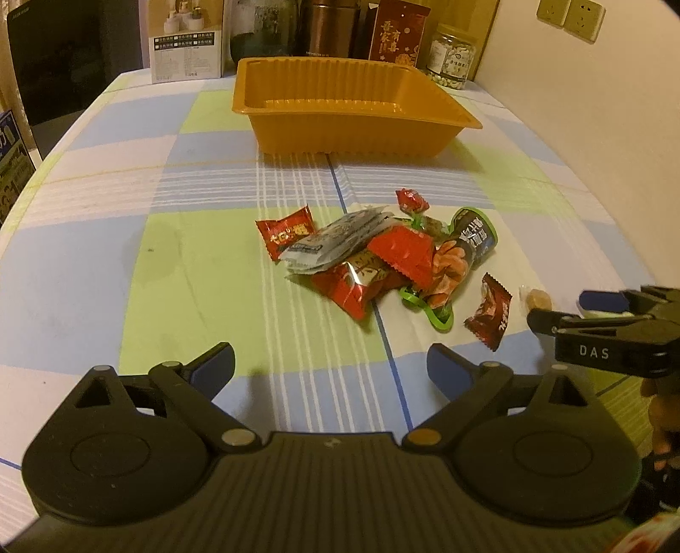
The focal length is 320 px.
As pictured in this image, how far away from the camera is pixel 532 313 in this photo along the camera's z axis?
0.21 meters

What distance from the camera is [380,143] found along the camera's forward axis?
1.070 feet

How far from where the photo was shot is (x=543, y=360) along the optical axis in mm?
203

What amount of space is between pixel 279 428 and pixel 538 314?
0.20 m

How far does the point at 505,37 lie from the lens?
0.51m

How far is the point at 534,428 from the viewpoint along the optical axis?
2.15 inches

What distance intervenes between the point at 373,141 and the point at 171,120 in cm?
26.5

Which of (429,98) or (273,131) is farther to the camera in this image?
(429,98)

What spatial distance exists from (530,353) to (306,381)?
0.563 ft

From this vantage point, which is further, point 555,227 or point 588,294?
point 555,227

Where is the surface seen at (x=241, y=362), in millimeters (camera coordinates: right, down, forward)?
(-55, 56, 181)

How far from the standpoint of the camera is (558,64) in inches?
15.90

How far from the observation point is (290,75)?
1.295ft

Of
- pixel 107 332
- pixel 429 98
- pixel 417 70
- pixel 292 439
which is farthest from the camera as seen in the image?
pixel 417 70

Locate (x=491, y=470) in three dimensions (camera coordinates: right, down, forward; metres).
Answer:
(0.030, 0.038, 0.046)

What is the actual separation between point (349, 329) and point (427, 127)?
9.17 inches

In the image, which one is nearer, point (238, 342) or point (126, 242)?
point (238, 342)

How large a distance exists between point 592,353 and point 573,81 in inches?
22.23

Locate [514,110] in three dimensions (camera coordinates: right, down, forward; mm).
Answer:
(413, -359, 565)

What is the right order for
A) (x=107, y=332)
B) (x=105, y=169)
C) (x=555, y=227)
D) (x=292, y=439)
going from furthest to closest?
(x=555, y=227) > (x=105, y=169) > (x=107, y=332) > (x=292, y=439)

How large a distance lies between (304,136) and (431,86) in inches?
8.53

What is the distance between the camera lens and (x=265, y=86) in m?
0.40

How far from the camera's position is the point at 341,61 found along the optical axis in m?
0.40
